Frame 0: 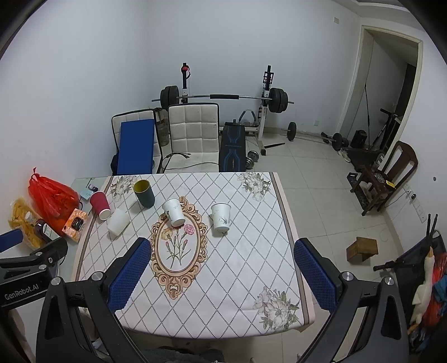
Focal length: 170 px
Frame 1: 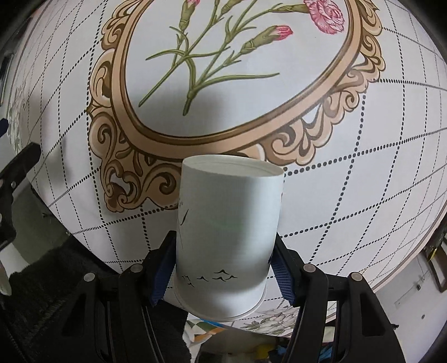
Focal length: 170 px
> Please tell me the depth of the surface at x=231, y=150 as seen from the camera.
0.4 feet
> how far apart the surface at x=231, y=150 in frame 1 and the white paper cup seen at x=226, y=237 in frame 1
0.2 feet
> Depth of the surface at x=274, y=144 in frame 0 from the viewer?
7.8 feet
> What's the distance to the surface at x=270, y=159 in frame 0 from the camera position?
7.0 feet
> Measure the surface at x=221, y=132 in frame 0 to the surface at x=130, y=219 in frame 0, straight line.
6.2 feet
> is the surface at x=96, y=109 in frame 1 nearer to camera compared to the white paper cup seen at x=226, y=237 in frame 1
no
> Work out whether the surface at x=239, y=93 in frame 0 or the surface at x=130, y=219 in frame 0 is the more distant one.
the surface at x=239, y=93 in frame 0
